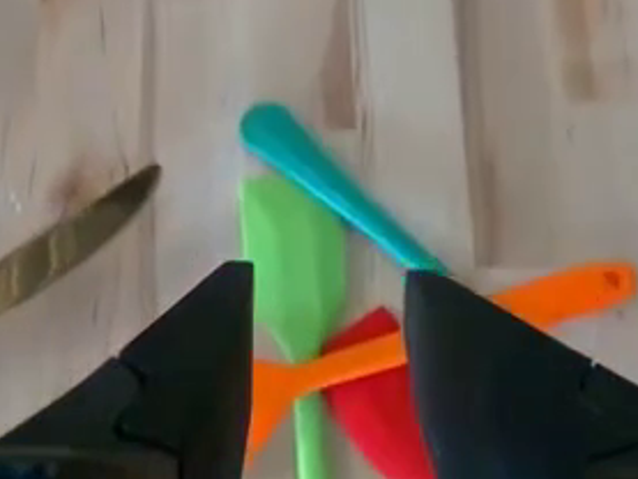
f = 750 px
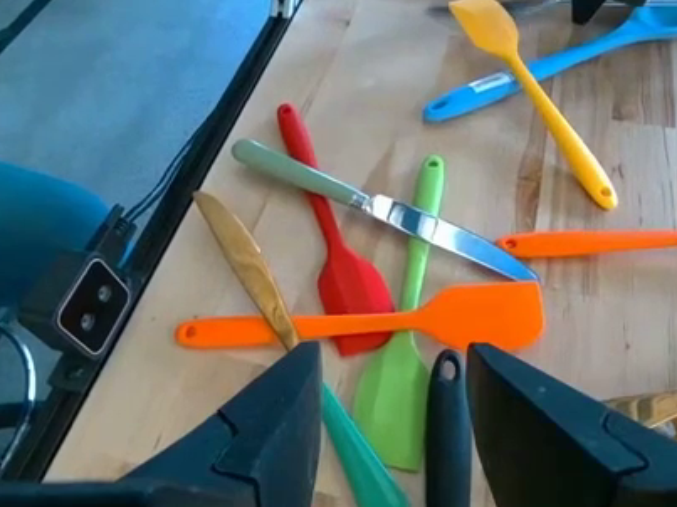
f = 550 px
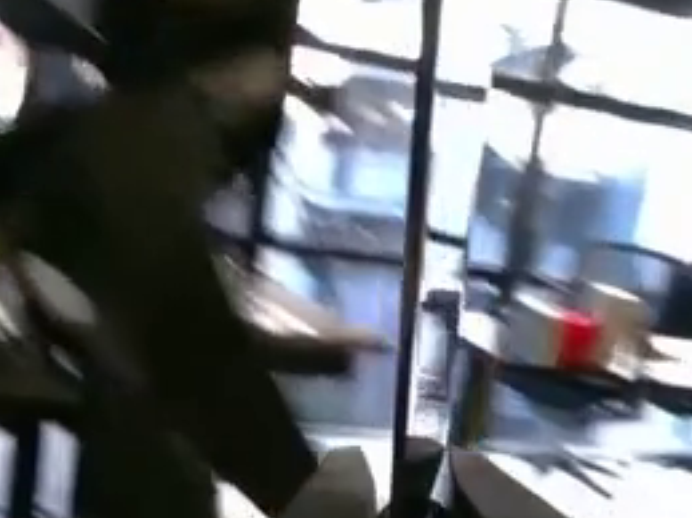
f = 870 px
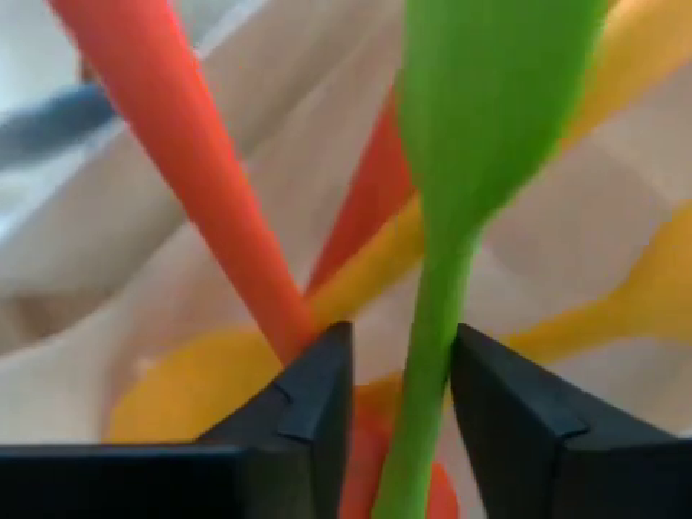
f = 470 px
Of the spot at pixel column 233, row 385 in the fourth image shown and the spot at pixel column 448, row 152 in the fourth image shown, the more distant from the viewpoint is the spot at pixel column 233, row 385 in the fourth image shown.
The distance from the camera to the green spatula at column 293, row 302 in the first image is 11.1in.
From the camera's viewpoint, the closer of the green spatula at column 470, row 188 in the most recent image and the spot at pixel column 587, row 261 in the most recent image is the green spatula at column 470, row 188 in the most recent image.
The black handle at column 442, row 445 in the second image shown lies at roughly 10.6in from the camera.
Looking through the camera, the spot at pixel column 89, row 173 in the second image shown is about 61.5in away.
